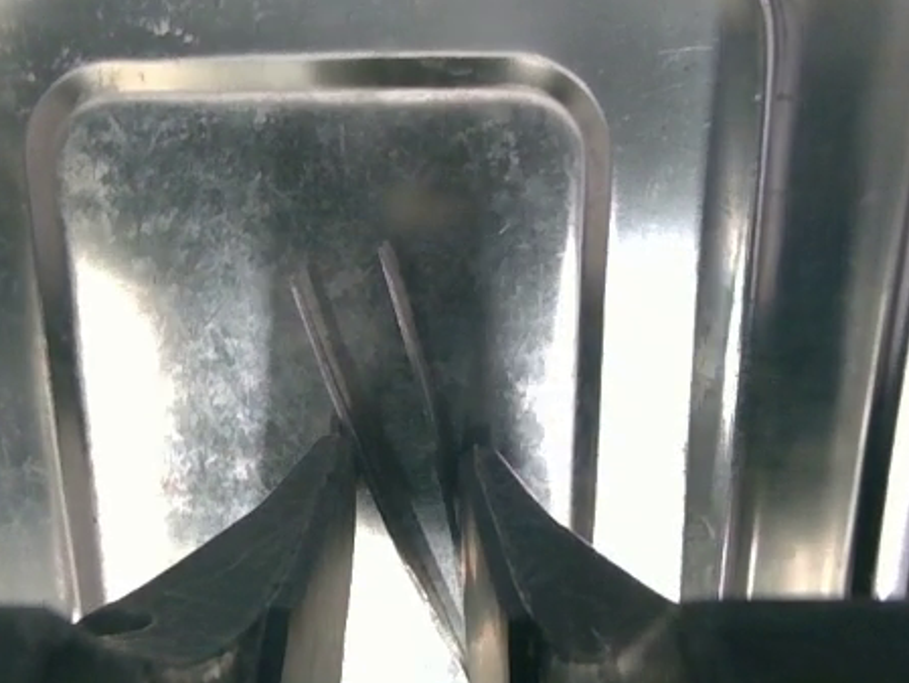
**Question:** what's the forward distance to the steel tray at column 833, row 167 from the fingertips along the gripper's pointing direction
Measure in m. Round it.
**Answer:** 0.02

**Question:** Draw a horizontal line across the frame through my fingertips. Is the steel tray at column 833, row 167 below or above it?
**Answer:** Above

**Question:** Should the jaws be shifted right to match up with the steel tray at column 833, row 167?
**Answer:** Yes

